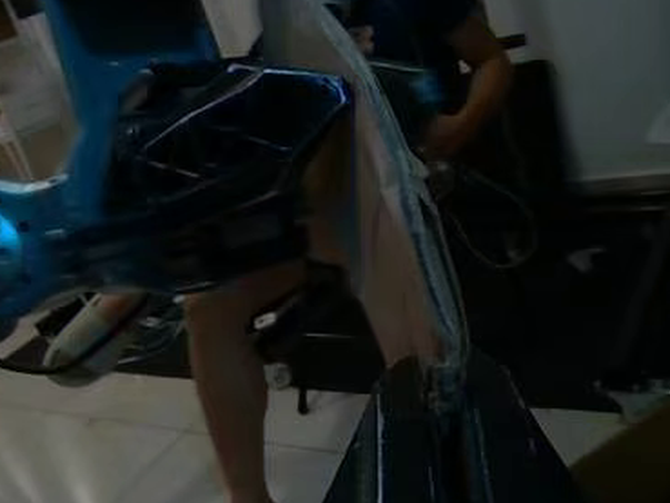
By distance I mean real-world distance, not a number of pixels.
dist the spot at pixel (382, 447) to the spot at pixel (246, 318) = 1122 mm
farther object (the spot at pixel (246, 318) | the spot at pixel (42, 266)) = The spot at pixel (246, 318)
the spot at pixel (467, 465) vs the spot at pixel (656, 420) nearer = The spot at pixel (467, 465)
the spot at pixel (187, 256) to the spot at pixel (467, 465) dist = 164 mm
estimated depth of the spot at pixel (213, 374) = 1179 mm
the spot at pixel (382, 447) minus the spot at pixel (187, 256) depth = -149 mm
